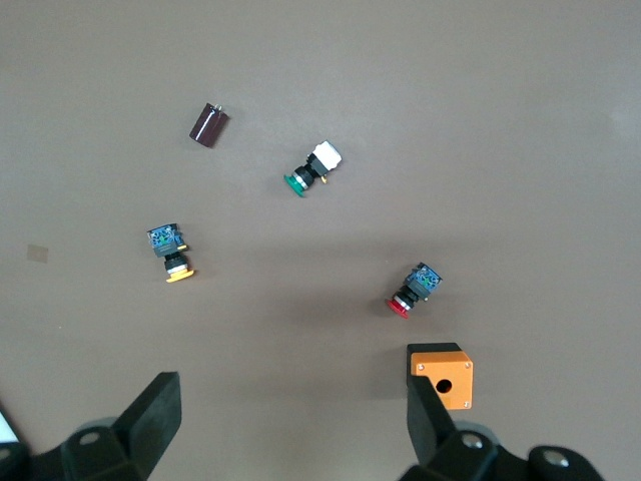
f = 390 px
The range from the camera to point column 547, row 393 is 23.5 inches.
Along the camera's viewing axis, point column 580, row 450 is 24.1 inches out.
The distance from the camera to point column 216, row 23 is 20.2 inches.
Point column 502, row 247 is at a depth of 22.0 inches.
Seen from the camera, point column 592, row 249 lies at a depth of 22.0 inches.
